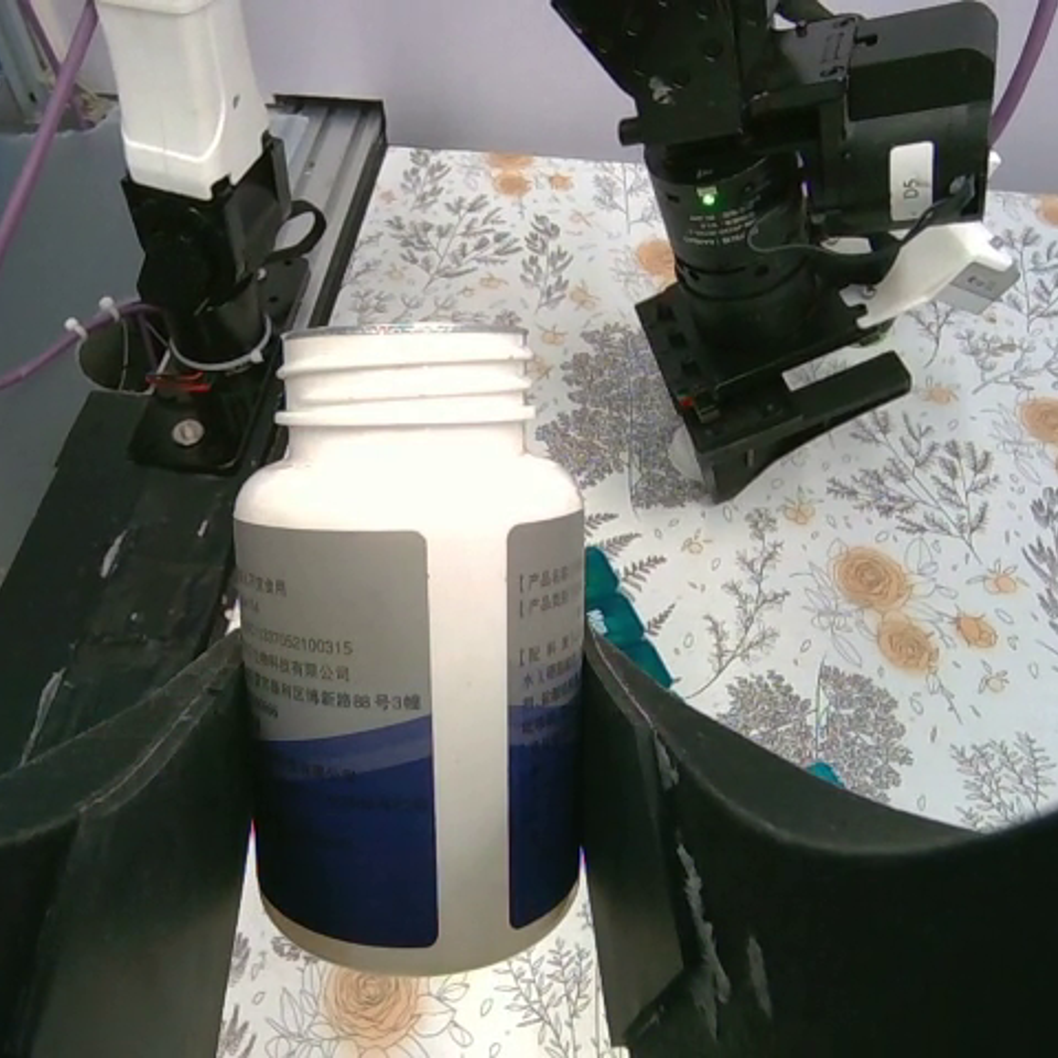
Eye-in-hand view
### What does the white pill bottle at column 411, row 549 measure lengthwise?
8.4 cm

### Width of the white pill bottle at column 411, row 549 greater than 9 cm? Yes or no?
no

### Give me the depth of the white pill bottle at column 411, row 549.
10.3 cm

